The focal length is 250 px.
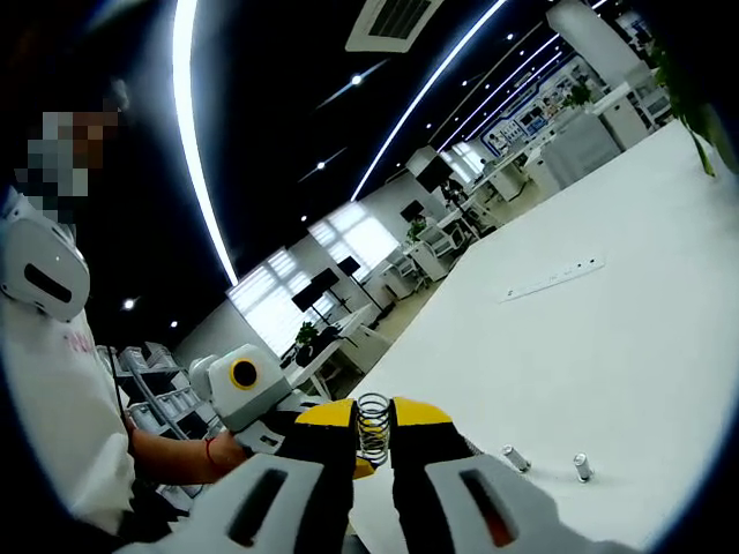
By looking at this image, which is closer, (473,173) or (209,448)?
(209,448)

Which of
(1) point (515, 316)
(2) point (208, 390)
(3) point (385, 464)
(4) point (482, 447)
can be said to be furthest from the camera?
(1) point (515, 316)

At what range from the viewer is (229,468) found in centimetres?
17.3

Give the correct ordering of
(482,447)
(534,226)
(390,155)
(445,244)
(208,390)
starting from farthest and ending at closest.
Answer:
(390,155)
(445,244)
(534,226)
(482,447)
(208,390)

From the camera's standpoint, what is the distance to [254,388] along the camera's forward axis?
0.186m

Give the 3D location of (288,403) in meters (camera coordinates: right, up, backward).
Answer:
(-0.081, -0.111, -0.201)

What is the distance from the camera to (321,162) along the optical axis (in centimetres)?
383.2

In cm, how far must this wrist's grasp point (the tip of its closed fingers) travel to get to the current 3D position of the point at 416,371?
52.5

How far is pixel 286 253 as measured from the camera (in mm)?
4962

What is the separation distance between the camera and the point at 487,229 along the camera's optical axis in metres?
3.766

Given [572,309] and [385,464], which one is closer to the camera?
[572,309]

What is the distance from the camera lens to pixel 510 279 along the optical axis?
23.49 inches

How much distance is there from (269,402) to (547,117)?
24.860 ft

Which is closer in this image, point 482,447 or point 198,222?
point 482,447

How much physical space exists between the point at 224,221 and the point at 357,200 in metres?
3.415

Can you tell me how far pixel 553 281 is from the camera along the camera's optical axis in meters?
0.425

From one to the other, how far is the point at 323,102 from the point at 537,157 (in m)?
2.818

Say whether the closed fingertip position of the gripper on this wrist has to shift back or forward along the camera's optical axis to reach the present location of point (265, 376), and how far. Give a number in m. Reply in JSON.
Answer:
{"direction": "forward", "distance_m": 0.073}

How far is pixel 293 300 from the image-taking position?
4.423 metres

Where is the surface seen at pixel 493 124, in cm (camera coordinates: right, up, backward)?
(350.7, 476.0, -534.4)

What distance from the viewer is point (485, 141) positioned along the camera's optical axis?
18.100 feet

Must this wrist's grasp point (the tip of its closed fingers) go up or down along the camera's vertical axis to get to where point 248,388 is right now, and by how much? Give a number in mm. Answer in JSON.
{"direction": "down", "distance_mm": 29}

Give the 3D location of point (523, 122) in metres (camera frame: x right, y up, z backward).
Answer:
(4.148, 4.533, -4.659)

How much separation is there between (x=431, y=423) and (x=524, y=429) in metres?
0.264

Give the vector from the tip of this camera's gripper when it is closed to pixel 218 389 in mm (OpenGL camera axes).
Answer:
(-137, -27, -39)

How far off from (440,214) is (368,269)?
218.5 cm

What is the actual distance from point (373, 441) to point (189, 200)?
10.981ft
